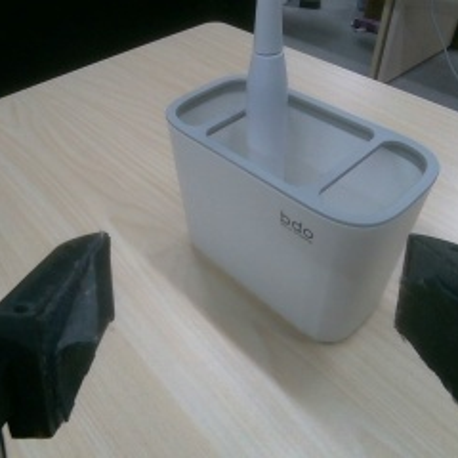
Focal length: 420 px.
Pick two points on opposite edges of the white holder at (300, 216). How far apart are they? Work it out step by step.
Actual size ≈ 12.9 cm
Opposite edges: (222, 267), (350, 115)
Apparent size = sqrt((350 - 222)^2 + (267 - 115)^2) = 199 px
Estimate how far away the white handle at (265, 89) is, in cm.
22.1
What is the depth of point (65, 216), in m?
0.353
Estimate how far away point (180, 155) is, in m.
0.251
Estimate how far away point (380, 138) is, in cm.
21.9
